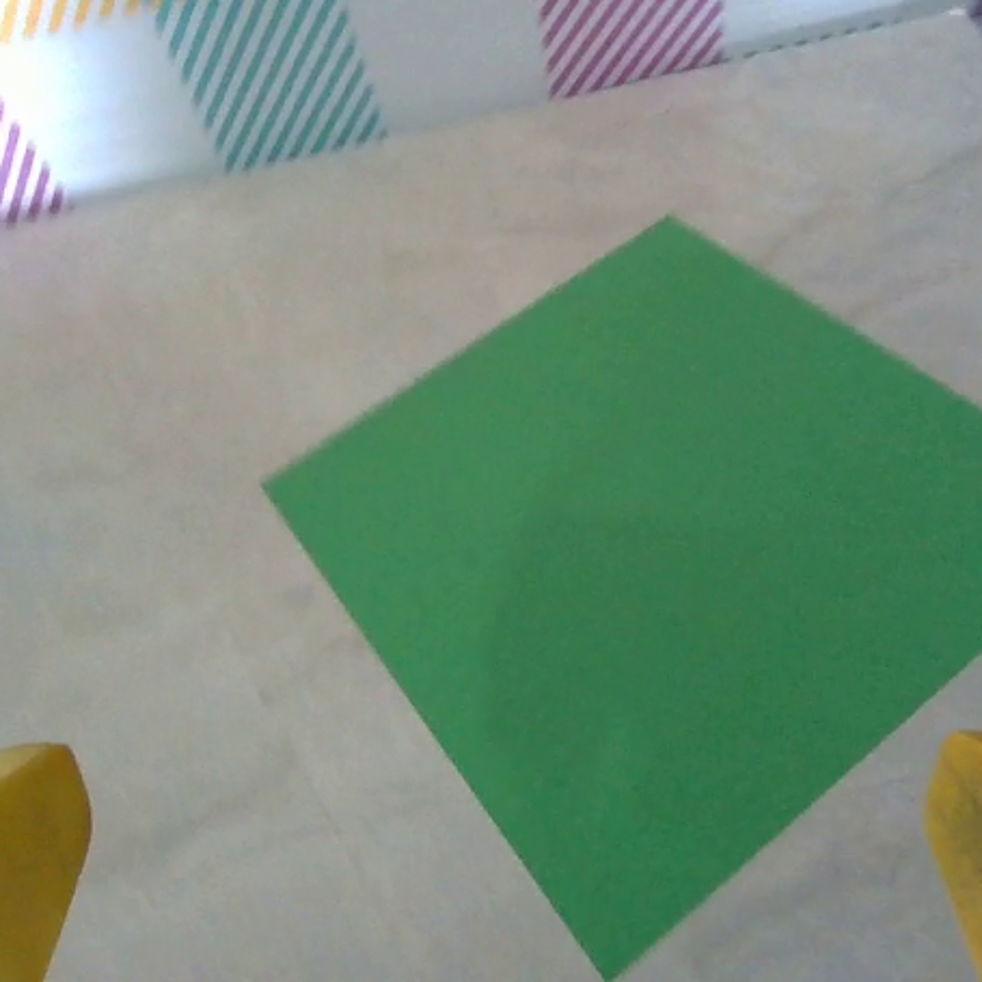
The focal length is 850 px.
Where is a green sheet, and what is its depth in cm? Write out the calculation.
Location: (665, 549)
Edge pixels: (434, 733), (930, 381)
Size in the image = √((930 - 434)² + (733 - 381)²) = 608 px
Actual size ≈ 19.7 cm
Depth = focal length × actual size / size in the image = 850 × 19.7 / 608 = 27.5 cm
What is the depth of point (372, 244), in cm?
37.4
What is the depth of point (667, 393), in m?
0.296
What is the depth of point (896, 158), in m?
0.349
